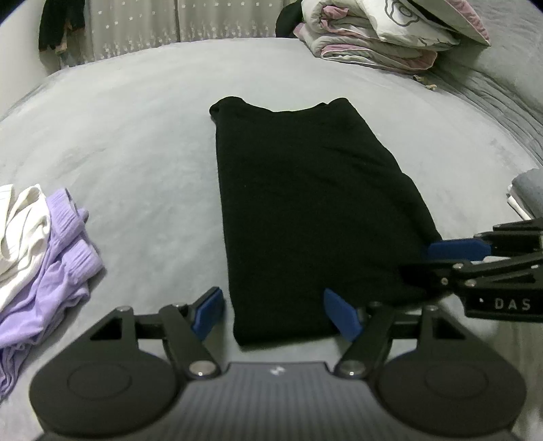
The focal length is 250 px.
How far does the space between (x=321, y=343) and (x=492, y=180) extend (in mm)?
413

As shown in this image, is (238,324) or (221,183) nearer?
(238,324)

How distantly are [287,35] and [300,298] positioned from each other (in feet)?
6.263

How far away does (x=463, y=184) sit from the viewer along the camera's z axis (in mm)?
284

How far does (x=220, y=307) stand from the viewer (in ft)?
0.485

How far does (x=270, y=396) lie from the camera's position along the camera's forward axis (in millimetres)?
51

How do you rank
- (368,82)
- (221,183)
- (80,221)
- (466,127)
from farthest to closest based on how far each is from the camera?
(368,82), (466,127), (221,183), (80,221)

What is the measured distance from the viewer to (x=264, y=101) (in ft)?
1.269

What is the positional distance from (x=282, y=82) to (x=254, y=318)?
49.7cm

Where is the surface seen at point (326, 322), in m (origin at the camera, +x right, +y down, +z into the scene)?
(0.031, 0.053, 0.152)

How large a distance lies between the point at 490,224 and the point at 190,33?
2537mm

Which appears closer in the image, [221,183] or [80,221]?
[80,221]

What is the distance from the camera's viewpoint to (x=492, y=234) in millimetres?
144

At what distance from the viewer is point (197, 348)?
70mm

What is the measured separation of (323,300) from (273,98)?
1.232 ft

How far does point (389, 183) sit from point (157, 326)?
8.87 inches

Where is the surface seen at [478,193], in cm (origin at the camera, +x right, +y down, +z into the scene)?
(29.0, -6.3, 27.8)

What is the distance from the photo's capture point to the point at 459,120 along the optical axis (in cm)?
46.6

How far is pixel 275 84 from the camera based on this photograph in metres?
0.456

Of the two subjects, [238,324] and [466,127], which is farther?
[466,127]

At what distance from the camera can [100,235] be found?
0.621 ft

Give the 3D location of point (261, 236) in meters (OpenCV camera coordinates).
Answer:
(-0.012, 0.000, 0.185)

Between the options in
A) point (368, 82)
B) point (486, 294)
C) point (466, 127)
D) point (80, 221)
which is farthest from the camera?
point (368, 82)
